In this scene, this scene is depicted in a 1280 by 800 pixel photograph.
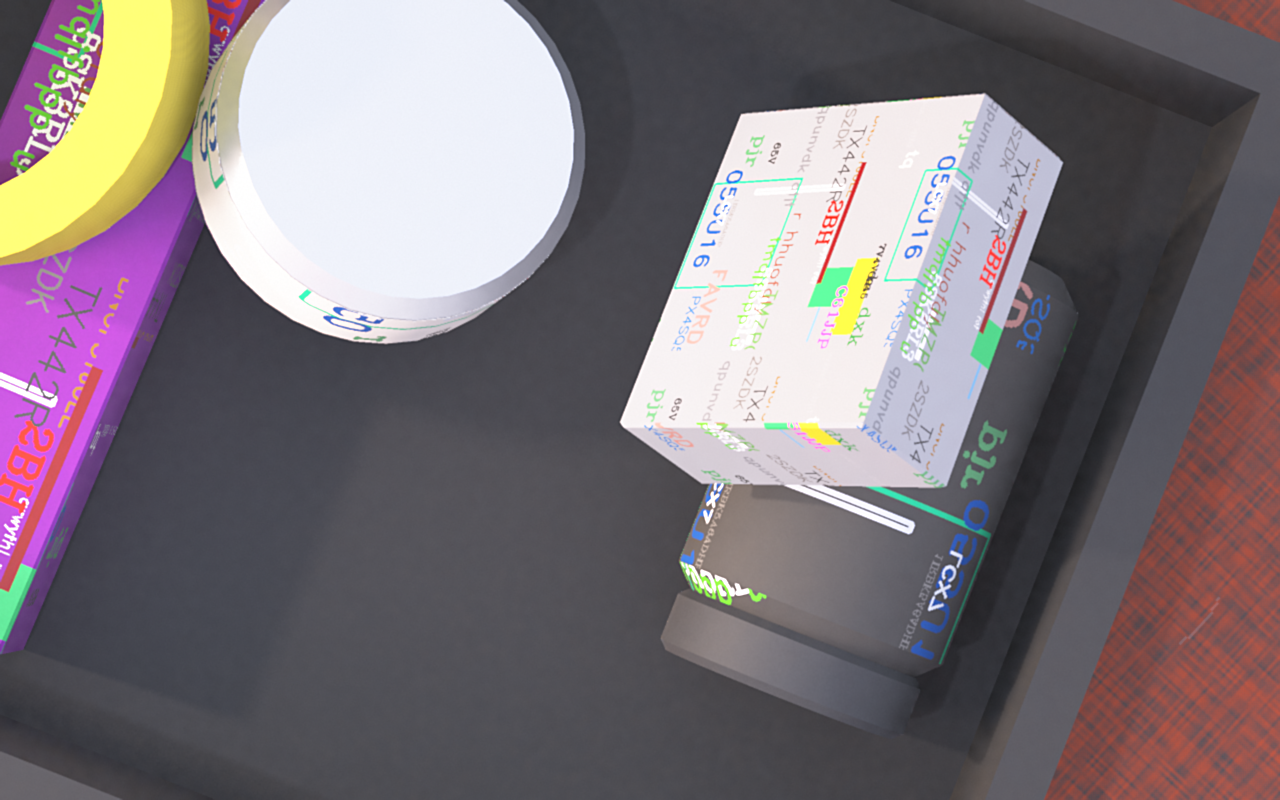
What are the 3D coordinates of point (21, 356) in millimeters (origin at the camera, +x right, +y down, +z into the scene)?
(-142, -10, 890)

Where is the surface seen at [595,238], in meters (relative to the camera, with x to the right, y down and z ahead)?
(-0.011, -0.039, 0.926)

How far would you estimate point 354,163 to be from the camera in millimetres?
858

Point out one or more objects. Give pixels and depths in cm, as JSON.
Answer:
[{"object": "box", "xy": [844, 294], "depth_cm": 81.6}]

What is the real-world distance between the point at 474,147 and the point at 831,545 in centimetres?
11.9

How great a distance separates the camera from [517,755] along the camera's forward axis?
0.92 meters

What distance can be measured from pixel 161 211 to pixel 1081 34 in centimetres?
21.3

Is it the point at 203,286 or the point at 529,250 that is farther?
the point at 203,286

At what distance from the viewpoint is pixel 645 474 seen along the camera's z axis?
0.92 meters

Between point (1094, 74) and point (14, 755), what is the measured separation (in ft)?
0.97

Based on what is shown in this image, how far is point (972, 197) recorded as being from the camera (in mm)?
815

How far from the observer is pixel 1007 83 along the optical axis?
92.8cm

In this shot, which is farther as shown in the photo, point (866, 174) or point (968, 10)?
point (968, 10)

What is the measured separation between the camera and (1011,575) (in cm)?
92.4

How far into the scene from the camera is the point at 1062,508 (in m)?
0.92

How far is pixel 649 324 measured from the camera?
3.037ft

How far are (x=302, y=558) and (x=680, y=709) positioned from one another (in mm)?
97
